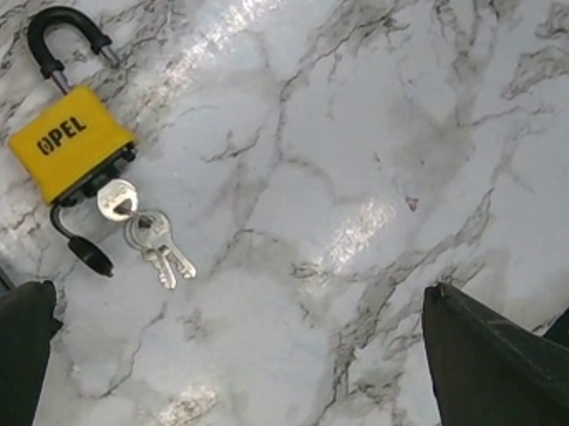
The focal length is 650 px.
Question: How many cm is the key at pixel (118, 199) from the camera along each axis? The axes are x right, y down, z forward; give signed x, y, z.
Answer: (-6.6, -0.8, 29.5)

